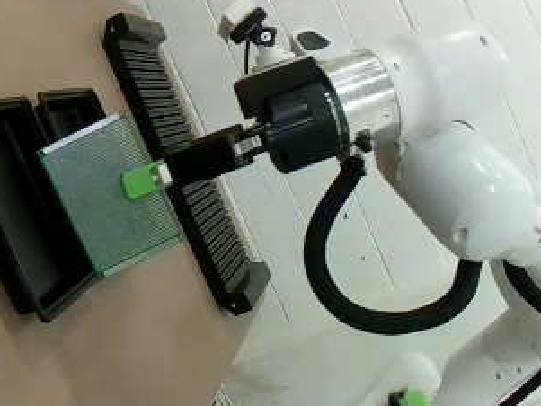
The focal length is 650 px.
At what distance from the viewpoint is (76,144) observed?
50.1 cm

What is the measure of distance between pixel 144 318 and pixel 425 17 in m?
1.56

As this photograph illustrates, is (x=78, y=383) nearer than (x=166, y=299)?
Yes

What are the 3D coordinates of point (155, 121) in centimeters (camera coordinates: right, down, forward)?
(-16.8, -12.1, 94.1)

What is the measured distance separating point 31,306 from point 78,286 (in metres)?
0.07

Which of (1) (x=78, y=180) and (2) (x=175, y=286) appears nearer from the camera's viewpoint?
(1) (x=78, y=180)

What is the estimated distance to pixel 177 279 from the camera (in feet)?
2.77

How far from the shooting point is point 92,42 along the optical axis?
87.4 centimetres

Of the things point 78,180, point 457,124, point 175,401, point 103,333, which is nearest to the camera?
point 78,180

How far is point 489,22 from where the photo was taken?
1.91 m

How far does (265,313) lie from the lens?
2238mm

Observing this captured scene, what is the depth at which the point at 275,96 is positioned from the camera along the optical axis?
1.664 feet

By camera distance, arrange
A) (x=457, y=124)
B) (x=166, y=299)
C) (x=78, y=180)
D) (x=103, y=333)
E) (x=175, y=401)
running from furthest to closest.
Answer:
(x=166, y=299) > (x=175, y=401) > (x=103, y=333) > (x=457, y=124) > (x=78, y=180)

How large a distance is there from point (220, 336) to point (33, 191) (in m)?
0.40

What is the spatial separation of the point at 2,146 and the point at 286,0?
1620 mm

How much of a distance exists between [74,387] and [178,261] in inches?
13.71

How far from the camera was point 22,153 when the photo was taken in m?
0.59

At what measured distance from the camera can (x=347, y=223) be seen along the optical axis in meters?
2.16

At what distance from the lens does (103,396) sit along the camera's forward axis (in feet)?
1.86

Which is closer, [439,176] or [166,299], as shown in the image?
[439,176]

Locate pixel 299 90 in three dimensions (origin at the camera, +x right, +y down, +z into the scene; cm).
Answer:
(2.3, -8.9, 51.0)

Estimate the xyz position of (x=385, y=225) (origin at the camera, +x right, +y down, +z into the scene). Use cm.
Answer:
(38.2, 7.4, 213.5)

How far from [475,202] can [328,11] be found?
1617 mm
